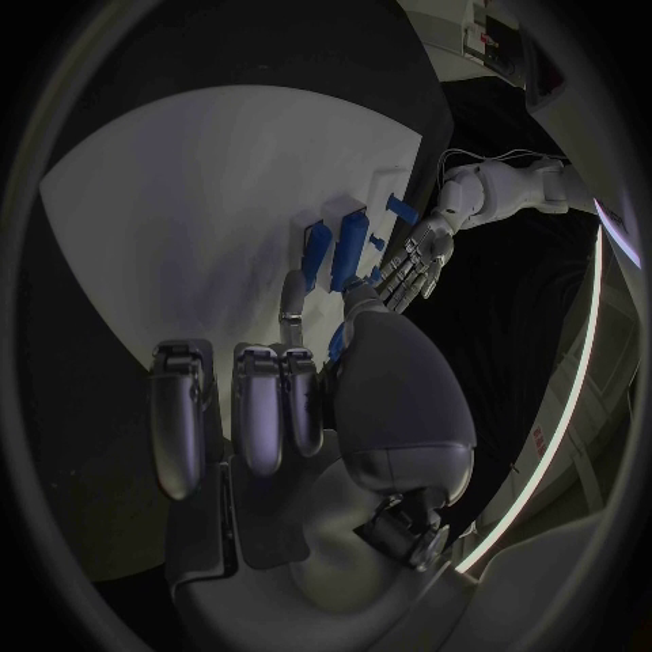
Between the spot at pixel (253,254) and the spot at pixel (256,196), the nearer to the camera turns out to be the spot at pixel (256,196).
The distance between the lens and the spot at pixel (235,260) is 11 cm.
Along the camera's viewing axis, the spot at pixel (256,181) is 9 cm out.
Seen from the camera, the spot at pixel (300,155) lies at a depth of 10 cm.
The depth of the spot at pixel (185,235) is 7 cm.
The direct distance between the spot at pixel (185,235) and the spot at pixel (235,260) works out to 4 cm.
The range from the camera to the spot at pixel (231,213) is 9 cm.
